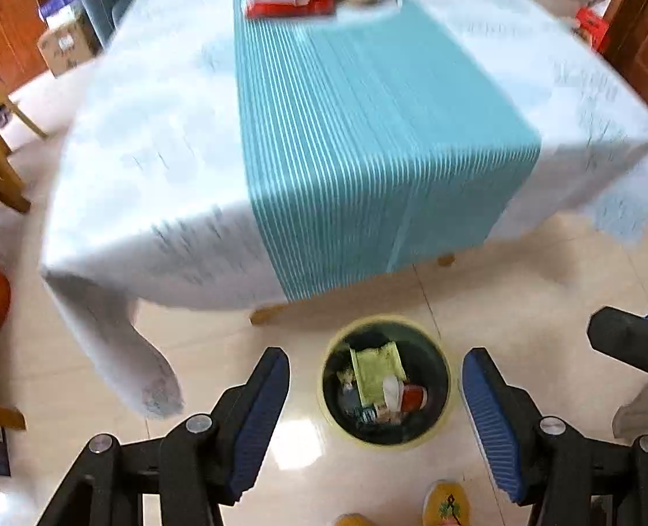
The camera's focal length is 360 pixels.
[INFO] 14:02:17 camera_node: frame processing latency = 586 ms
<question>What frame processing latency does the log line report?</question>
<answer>586 ms.</answer>
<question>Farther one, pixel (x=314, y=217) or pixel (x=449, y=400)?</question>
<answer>Between pixel (x=314, y=217) and pixel (x=449, y=400), the one lying at greater depth is pixel (x=449, y=400).</answer>
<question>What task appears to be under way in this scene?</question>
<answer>It appears that rubbish is being cleared from the table into a bin on the floor, using two grippers.</answer>
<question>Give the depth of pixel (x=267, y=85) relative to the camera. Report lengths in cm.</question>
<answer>As far as I can tell, pixel (x=267, y=85) is 26.9 centimeters from the camera.</answer>
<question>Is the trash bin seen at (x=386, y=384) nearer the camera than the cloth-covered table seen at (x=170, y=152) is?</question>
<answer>No.</answer>
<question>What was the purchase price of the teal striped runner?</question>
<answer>The photo does not show what the runner cost, so its price cannot be determined.</answer>
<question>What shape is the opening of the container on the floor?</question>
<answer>Round.</answer>
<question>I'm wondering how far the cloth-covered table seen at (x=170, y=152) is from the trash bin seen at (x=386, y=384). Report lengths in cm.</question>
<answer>From the trash bin seen at (x=386, y=384) to the cloth-covered table seen at (x=170, y=152) it is 60.1 centimeters.</answer>
